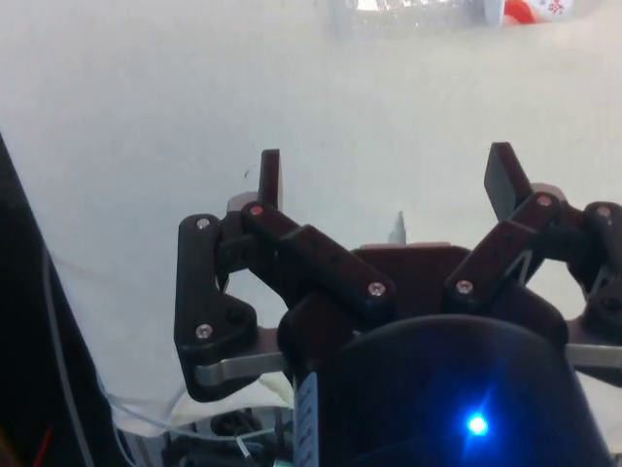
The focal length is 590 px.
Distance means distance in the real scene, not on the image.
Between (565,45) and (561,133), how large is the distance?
8.1 centimetres

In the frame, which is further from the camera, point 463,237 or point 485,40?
point 463,237

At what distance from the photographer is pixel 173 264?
0.638 metres

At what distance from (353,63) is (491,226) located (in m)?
0.219

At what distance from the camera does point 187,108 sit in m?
0.524

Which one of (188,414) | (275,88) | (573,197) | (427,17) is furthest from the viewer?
(188,414)

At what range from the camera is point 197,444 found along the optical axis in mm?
824

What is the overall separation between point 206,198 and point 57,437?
0.672 metres

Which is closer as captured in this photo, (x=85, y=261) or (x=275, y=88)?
(x=275, y=88)

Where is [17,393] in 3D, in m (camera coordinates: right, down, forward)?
(-0.479, 0.243, 0.969)

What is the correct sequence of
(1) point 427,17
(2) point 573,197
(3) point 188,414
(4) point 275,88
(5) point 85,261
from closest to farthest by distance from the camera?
(1) point 427,17, (4) point 275,88, (2) point 573,197, (5) point 85,261, (3) point 188,414

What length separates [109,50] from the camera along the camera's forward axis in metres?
0.493

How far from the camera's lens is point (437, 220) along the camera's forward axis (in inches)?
23.30

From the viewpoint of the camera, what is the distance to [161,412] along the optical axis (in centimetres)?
79.4

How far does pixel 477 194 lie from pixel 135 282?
375mm

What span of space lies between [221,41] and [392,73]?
0.144 m

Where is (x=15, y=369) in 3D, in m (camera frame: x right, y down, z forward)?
(-0.473, 0.199, 0.947)

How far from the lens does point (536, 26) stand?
475 millimetres

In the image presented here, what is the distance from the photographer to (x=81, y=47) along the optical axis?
0.491 metres

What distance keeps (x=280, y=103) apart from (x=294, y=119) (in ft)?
0.063

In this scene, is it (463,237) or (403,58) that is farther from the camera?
(463,237)

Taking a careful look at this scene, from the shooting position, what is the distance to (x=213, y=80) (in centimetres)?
50.7

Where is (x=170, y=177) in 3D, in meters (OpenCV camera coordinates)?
(-0.136, -0.064, 0.568)
